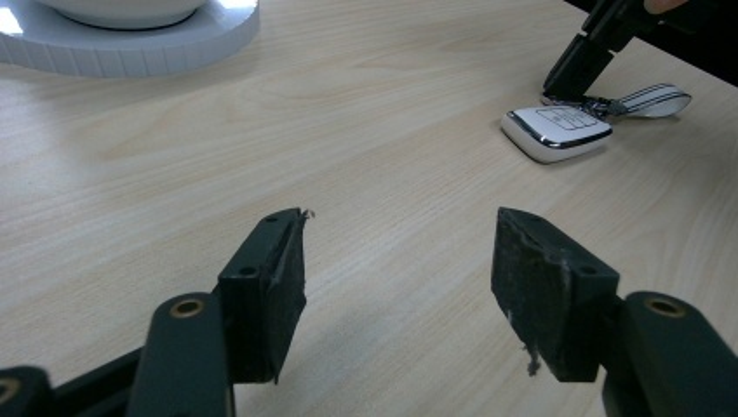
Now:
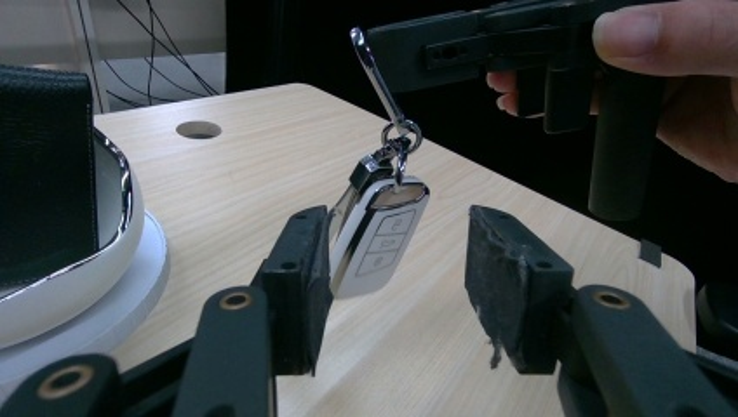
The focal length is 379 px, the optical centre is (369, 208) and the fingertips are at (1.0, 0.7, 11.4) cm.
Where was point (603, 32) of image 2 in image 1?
out of view
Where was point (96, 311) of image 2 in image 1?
[182, 27]
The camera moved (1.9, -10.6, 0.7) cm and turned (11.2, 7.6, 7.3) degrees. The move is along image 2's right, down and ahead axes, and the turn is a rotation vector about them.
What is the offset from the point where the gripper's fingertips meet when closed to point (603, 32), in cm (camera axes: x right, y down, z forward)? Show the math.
In image 1: out of view, so can't triangulate
Depth by eye: about 12.0 cm
Right of the camera: about 7.5 cm
Down from the camera: about -5.7 cm
Offset = (right, down, depth) - fingertips = (7.5, -5.7, 12.0) - (1.0, 0.7, 11.4) = (6.5, -6.4, 0.6) cm
Between the fingers? no
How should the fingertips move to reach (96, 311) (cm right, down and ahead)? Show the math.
In image 1: (182, 27)
Lens distortion: small
Corrected for the turn = (182, 27) rotated by (-11.2, -7.6, -7.3) degrees = (112, 129)
Shift in y = 129 - 311 = -182 px
Pixels from centre = 129 - 208 = -79 px
Depth = (focal length * move down - pixels from centre * move ahead) / shift = (379 * (-10.6) - (-79) * 0.7) / (-182) = (-4017.4 - (-55.3)) / (-182) = -3962.1 / (-182) = 21.8 cm
Right of the camera: about -15.9 cm
Down from the camera: about 6.0 cm
Offset = (right, down, depth) - fingertips = (-15.9, 6.0, 21.8) - (1.0, 0.7, 11.4) = (-16.9, 5.3, 10.4) cm
Between the fingers? no
